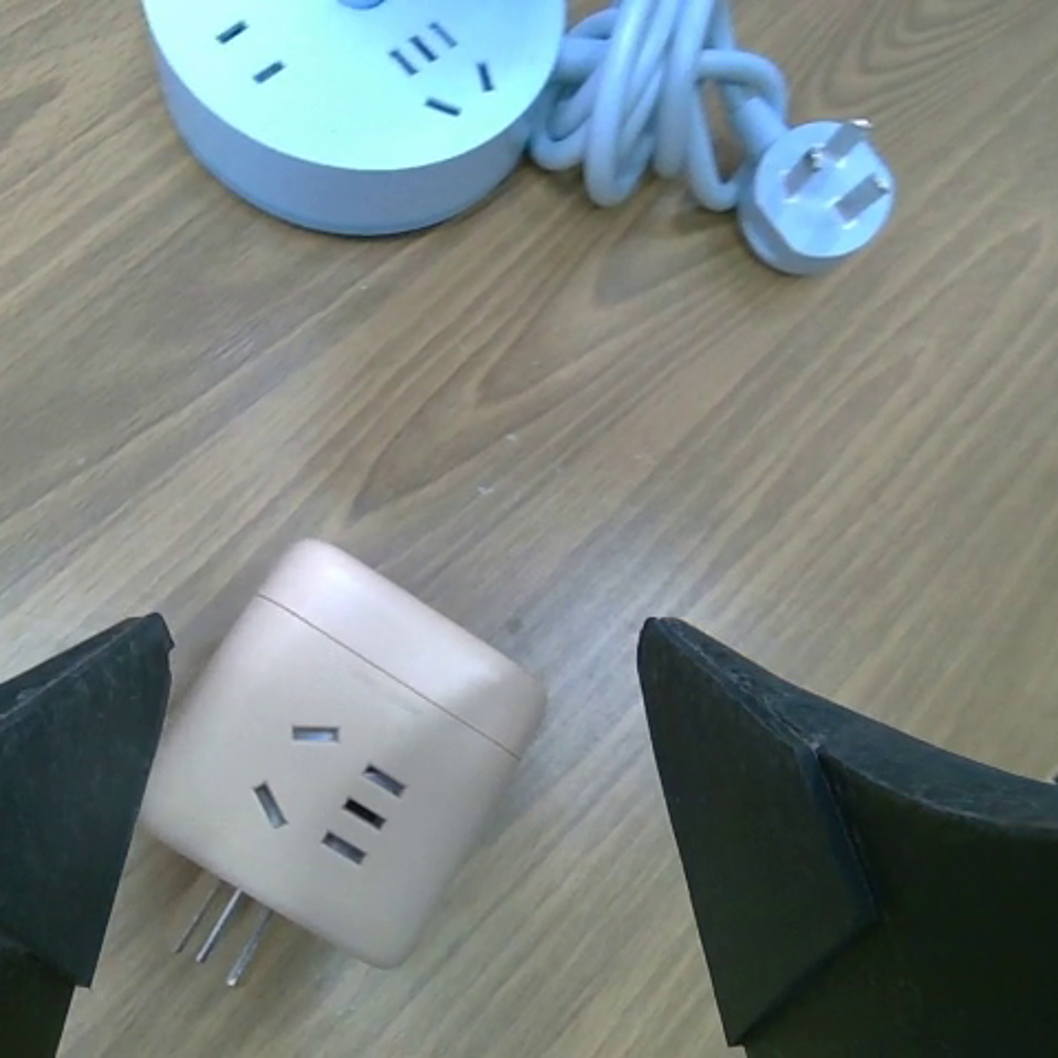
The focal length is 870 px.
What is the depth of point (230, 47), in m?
0.19
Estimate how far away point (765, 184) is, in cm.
22.9
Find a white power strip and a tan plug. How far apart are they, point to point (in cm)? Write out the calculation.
White power strip: at (351, 115), depth ≈ 19.6 cm
Tan plug: at (347, 743), depth ≈ 14.6 cm
Offset across the image ≈ 13.1 cm
Depth offset = 19.6 - 14.6 = 5.0 cm
Distance = sqrt(offset across the image^2 + depth offset^2) = sqrt(13.1^2 + 5.0^2) = 14.0 cm
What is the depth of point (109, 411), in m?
0.20
